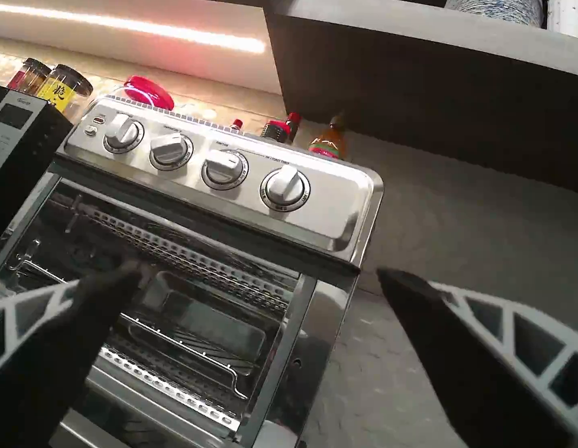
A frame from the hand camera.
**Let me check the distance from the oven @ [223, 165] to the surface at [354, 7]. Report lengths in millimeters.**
Estimated: 377 mm.

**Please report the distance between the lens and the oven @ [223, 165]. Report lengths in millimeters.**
It's 402 mm away.

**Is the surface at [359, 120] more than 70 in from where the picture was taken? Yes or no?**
no

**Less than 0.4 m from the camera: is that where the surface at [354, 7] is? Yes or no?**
no

